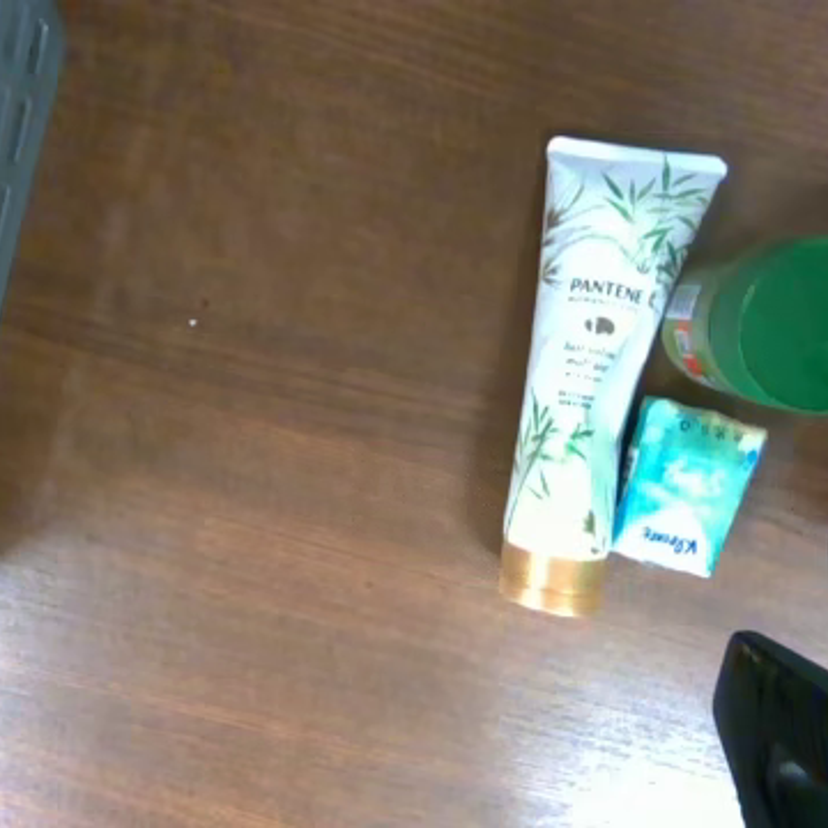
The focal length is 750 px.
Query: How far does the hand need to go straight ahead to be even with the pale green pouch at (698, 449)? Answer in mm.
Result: 224mm
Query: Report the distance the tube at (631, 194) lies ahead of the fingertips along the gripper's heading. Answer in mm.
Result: 265mm
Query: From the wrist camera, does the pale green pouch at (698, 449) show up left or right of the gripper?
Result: right
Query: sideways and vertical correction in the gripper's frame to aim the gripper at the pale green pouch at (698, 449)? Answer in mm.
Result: 155mm to the right and 89mm down
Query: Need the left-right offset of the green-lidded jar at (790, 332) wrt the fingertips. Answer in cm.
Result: 16.1cm to the right
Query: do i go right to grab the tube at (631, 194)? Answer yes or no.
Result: yes
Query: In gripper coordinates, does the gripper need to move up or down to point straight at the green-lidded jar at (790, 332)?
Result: down
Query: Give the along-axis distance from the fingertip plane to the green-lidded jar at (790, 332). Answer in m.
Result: 0.190m
